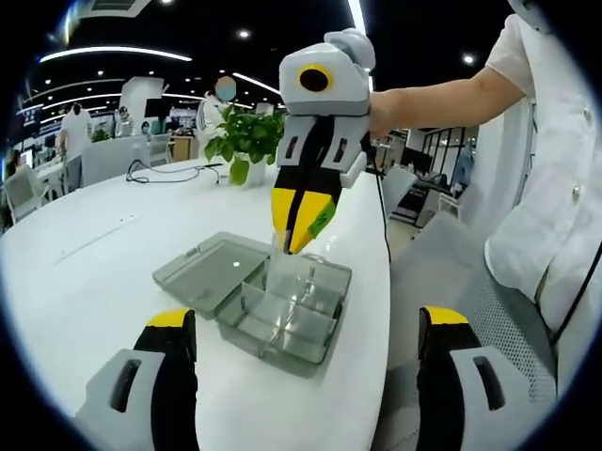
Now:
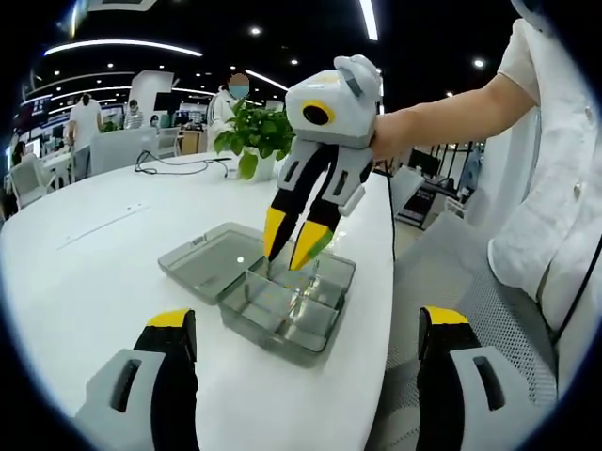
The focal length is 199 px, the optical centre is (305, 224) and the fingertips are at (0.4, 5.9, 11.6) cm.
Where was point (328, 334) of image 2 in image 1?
[327, 343]
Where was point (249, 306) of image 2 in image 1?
[246, 318]
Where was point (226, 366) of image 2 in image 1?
[225, 379]
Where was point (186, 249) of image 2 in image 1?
[180, 262]
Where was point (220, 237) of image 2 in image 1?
[214, 248]
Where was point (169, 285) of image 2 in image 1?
[165, 299]
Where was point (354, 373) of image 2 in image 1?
[354, 381]
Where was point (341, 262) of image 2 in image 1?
[337, 269]
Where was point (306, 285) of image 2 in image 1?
[302, 293]
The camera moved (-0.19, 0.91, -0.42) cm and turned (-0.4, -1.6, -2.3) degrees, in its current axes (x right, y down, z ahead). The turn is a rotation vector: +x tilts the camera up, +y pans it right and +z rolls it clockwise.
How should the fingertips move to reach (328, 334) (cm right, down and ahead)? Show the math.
Same point in image 1: (327, 343)
Lens distortion: too large to triangulate
Depth by eye ≈ 17.4 cm
Right of the camera ≈ 2.3 cm
Down from the camera ≈ 11.0 cm
Offset = (right, down, depth) - fingertips = (2.3, 11.0, 17.4) - (0.4, 5.9, 11.6) = (1.9, 5.1, 5.8) cm
Would the fingertips close on that exact spot? no
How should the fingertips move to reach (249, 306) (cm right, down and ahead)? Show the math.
Same point in image 1: (246, 318)
Lens distortion: too large to triangulate
Depth by eye ≈ 22.5 cm
Right of the camera ≈ -6.9 cm
Down from the camera ≈ 10.3 cm
Offset = (right, down, depth) - fingertips = (-6.9, 10.3, 22.5) - (0.4, 5.9, 11.6) = (-7.3, 4.4, 10.9) cm
Would the fingertips close on that exact spot? no
